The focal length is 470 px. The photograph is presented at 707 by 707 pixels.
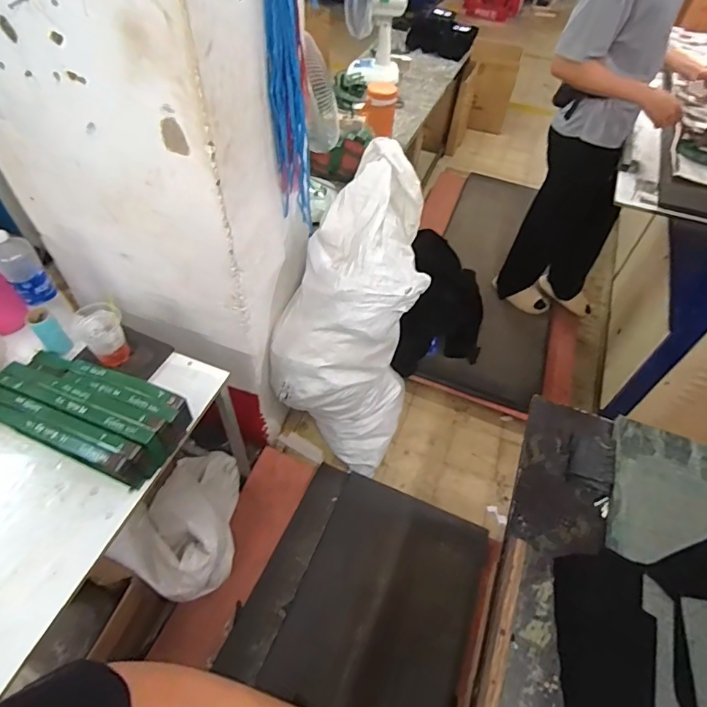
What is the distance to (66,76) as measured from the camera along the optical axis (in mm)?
854

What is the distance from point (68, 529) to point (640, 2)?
1847mm

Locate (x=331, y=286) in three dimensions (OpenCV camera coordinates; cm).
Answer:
(-6.0, -18.9, 127.8)

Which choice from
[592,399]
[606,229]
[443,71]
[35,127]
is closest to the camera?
[35,127]

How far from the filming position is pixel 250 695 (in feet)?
1.32

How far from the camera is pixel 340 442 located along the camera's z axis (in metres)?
1.79

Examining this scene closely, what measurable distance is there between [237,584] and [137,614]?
0.28 meters

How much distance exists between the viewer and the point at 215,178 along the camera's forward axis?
937 mm

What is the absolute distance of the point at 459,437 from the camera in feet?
6.41

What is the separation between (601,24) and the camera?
1.18 m

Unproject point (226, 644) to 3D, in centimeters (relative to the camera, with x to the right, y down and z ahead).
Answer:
(-36.1, 82.0, 139.1)

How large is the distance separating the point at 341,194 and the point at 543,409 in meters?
0.78

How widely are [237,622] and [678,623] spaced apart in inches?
46.76

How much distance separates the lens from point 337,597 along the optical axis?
1494 millimetres

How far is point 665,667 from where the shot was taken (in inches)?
23.82

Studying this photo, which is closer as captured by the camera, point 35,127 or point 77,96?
point 77,96

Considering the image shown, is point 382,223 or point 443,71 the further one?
point 443,71

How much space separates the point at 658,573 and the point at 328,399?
99.6 cm

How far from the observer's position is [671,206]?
1336 mm

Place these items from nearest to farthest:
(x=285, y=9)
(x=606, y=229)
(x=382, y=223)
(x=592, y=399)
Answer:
(x=285, y=9) < (x=382, y=223) < (x=606, y=229) < (x=592, y=399)

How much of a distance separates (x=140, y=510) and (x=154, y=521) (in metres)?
0.12

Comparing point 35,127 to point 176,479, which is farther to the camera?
point 176,479

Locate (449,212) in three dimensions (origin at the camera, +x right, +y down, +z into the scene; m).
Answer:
(0.550, -0.812, 2.619)
